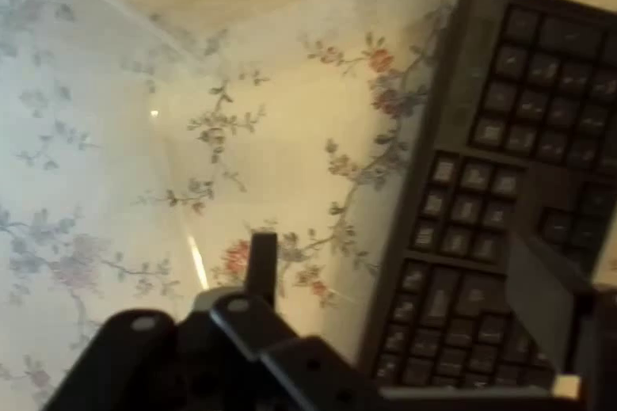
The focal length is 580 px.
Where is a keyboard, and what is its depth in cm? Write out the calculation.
Position in the image: (550, 70)
Opposite edges: (407, 174), (608, 228)
Size in the image = sqrt((608 - 407)^2 + (228 - 174)^2) = 208 px
Actual size: about 11.3 cm
Distance from the camera = focal length * actual size / size in the image = 580 * 11.3 / 208 = 31.5 cm
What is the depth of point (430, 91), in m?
0.337
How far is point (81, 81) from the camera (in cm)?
39.3
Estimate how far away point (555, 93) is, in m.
0.313
